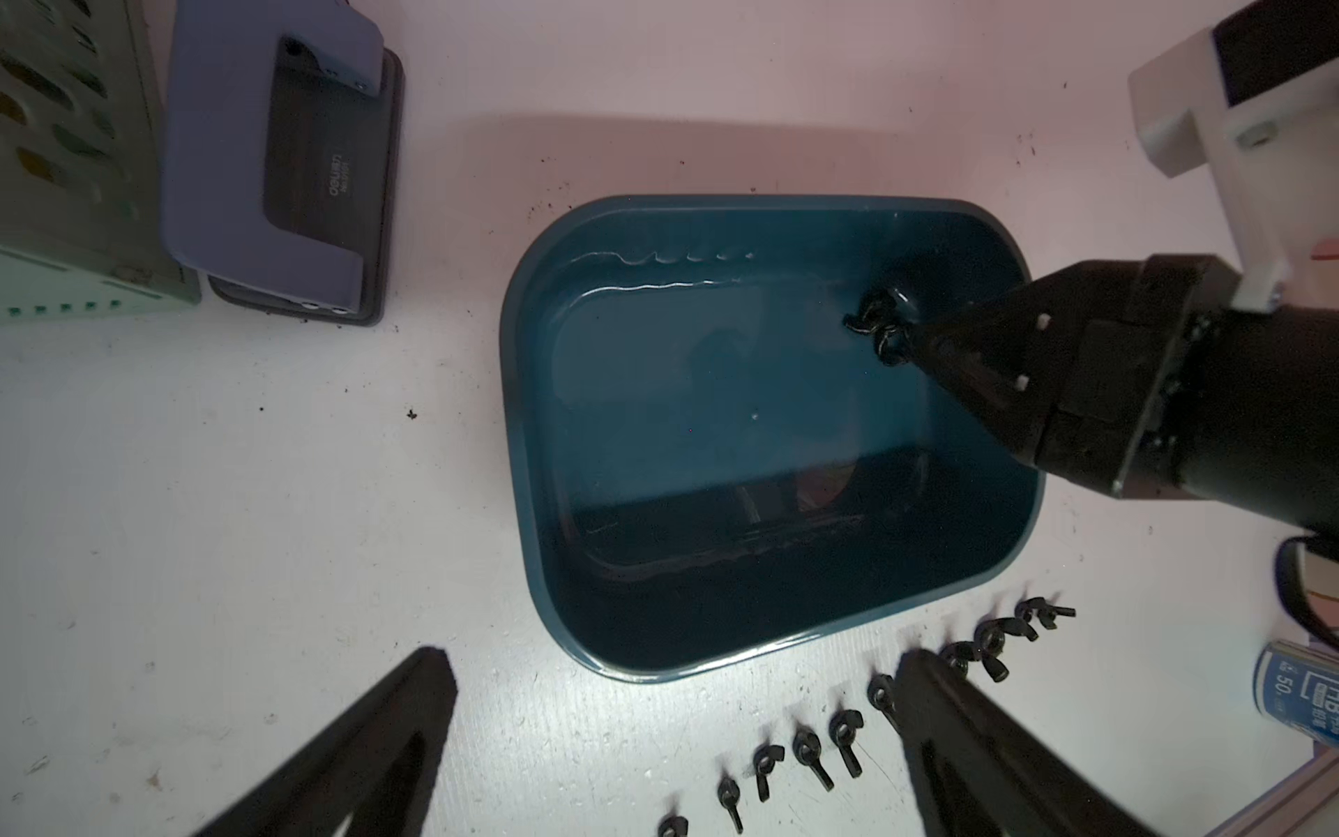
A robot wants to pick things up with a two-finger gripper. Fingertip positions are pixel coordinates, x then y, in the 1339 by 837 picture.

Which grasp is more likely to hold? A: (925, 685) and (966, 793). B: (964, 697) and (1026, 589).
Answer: B

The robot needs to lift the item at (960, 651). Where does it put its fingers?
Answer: [[943, 675], [1032, 620]]

